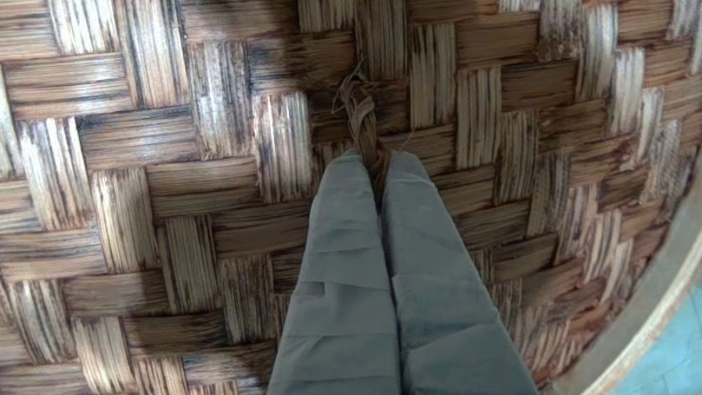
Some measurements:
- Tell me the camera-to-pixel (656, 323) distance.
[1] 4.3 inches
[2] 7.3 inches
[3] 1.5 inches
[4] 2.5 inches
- [2] 7.3 inches
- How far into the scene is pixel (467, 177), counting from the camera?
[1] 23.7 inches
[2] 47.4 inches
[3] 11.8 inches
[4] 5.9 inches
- [4] 5.9 inches
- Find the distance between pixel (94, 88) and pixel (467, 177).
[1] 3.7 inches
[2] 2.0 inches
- [1] 3.7 inches
